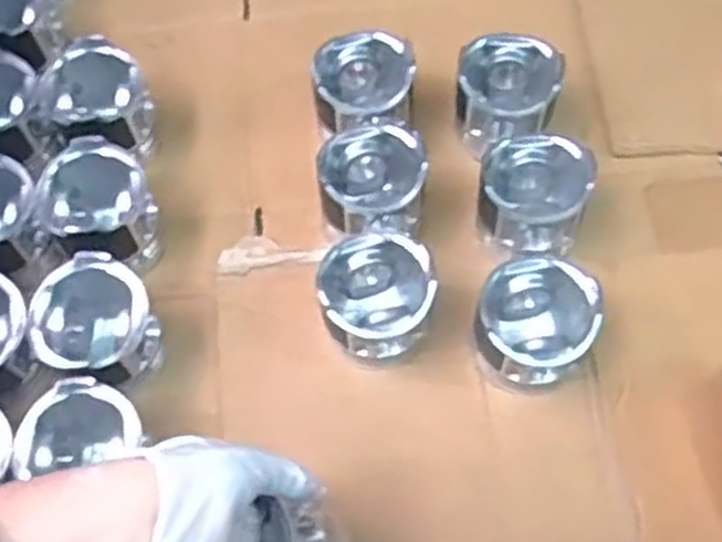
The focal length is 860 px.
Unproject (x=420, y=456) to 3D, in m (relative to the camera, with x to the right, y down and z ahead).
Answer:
(0.043, 0.134, 0.622)

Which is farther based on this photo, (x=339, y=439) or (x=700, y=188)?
(x=700, y=188)

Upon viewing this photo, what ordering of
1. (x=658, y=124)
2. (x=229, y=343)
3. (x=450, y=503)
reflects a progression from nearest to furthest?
(x=450, y=503), (x=229, y=343), (x=658, y=124)

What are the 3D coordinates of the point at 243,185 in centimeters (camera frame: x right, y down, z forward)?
(-10.1, -7.4, 74.3)

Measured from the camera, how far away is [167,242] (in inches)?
28.00

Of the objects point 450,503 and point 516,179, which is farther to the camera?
point 516,179

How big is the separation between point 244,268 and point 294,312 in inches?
2.18

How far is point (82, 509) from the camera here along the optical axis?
1.229 feet

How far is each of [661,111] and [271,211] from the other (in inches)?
13.88

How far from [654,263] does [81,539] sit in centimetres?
48.7

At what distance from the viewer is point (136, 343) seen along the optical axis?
1.979 feet

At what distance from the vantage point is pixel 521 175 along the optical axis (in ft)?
2.22

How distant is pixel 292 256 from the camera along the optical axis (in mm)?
706

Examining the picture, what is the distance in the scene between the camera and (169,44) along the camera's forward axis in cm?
80.4

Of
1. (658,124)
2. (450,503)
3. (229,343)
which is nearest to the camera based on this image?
(450,503)

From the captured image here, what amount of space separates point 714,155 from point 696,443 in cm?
26.5

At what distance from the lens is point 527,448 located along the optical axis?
2.053 feet

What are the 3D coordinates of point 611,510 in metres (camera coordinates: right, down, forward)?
(0.177, 0.169, 0.607)

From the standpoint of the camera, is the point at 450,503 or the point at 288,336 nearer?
the point at 450,503

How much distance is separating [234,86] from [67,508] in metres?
0.49

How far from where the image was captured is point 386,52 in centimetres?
71.7

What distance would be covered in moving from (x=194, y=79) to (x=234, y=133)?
6.9cm

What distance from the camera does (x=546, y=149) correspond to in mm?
665
